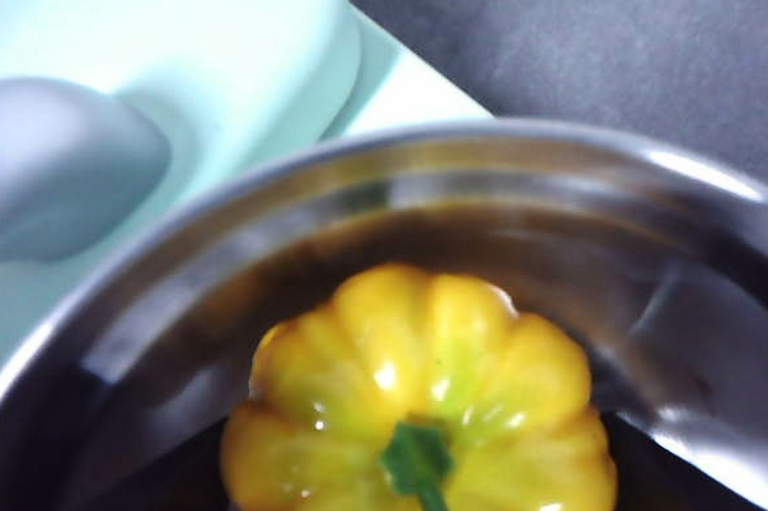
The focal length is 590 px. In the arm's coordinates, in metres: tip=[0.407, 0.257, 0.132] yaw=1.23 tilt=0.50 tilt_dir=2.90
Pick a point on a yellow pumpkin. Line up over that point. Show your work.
Yellow pumpkin: pixel (418, 376)
Spot straight below the gripper: (420, 436)
Gap right in the image ~ 0.001 m
Gap up in the image ~ 0.013 m
Image right, in the arm's axes = (cos(yaw), sin(yaw)) = (cos(1.23), sin(1.23)) = (0.334, 0.942)
Image up, in the arm's axes = (-sin(yaw), cos(yaw)) = (-0.942, 0.334)
Move = gap right * image right + gap up * image up = 0.001 * (0.334, 0.942) + 0.013 * (-0.942, 0.334) = (-0.012, 0.005) m
Target = tip + move = (0.407, 0.257) + (-0.012, 0.005) = (0.395, 0.262) m
Length of the move = sqrt((-0.012)**2 + 0.005**2) = 0.013 m
Lined up before moving (within 0.02 m)? 0.013 < 0.02, so yes
